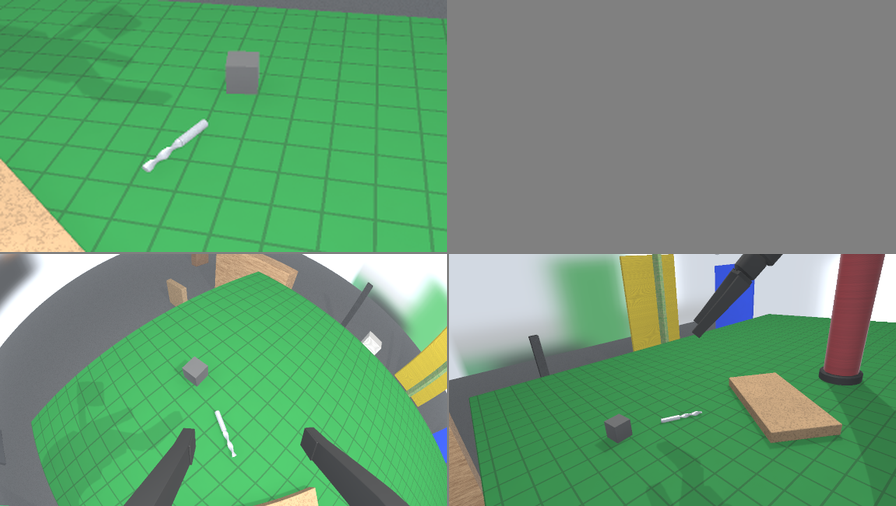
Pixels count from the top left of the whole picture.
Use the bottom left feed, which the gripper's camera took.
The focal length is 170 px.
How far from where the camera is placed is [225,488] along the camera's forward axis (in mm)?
242

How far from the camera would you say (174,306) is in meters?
1.79

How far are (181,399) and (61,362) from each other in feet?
6.79

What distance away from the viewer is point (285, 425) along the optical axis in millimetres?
299

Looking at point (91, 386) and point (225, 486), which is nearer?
point (225, 486)

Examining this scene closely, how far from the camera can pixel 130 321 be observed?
1.65m

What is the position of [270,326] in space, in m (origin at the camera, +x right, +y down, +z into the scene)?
(0.122, -0.139, 0.421)

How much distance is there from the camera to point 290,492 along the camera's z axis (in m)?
0.24

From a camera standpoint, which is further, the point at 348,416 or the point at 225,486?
the point at 348,416

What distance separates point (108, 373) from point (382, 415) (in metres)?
0.70

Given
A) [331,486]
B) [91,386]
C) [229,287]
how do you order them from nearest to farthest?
1. [331,486]
2. [91,386]
3. [229,287]

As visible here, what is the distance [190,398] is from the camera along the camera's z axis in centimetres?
31.4

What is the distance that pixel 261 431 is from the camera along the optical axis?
0.29 metres

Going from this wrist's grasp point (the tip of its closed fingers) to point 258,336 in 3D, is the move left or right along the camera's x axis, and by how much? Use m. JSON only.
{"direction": "right", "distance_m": 0.065}

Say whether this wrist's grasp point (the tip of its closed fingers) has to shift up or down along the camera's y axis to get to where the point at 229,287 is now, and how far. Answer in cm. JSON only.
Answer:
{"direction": "up", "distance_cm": 33.8}

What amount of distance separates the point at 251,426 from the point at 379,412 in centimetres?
36.8

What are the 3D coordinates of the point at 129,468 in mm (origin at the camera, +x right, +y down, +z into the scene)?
(-163, 154, 242)

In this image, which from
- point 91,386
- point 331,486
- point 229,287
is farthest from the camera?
point 229,287

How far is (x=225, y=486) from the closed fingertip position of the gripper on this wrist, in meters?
0.19

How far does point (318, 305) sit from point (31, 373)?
408.2 centimetres

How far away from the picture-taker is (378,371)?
1.270 feet

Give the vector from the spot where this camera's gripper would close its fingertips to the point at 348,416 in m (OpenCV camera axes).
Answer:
(0.263, 0.041, 0.201)

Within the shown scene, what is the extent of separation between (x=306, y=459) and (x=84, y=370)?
1.718 feet

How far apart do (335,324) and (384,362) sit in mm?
2283

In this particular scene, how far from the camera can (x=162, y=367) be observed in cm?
34.1

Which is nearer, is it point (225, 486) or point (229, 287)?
point (225, 486)

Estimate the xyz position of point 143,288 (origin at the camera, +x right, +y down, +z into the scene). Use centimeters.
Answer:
(-110.4, -125.9, 197.2)
